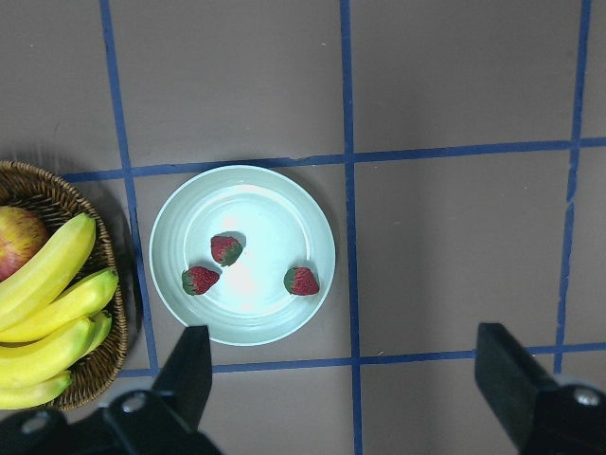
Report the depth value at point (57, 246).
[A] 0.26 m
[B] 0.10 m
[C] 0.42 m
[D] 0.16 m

[C] 0.42 m

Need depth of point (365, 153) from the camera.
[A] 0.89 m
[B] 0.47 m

[B] 0.47 m

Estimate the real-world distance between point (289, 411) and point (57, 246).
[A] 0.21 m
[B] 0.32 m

[B] 0.32 m

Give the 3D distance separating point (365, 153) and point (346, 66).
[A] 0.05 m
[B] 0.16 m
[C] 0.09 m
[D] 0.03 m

[C] 0.09 m

